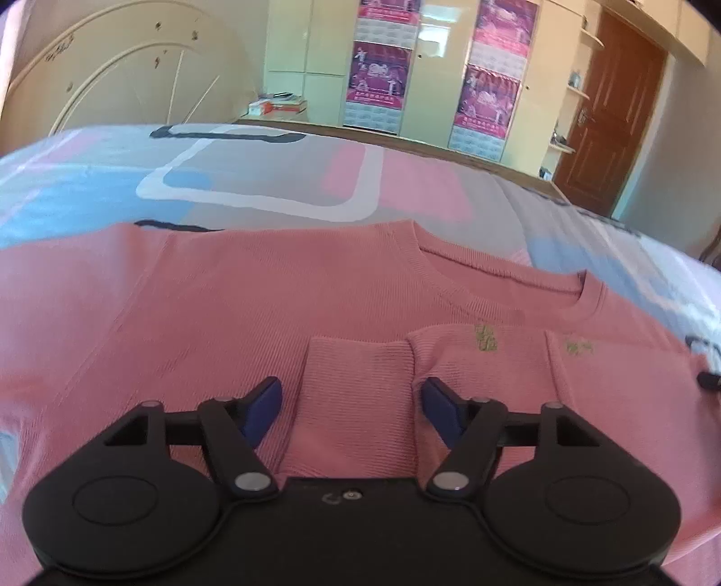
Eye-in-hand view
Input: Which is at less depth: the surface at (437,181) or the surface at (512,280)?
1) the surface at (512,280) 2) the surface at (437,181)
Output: 1) the surface at (512,280)
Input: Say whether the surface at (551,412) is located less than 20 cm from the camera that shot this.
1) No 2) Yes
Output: 2) Yes
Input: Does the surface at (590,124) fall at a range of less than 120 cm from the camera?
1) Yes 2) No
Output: 2) No
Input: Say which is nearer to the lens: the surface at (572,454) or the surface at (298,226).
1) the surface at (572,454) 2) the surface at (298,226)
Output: 1) the surface at (572,454)
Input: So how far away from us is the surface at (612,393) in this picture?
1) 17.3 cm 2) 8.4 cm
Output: 1) 17.3 cm
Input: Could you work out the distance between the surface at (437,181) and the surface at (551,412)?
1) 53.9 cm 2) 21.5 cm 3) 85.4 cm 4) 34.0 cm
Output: 4) 34.0 cm
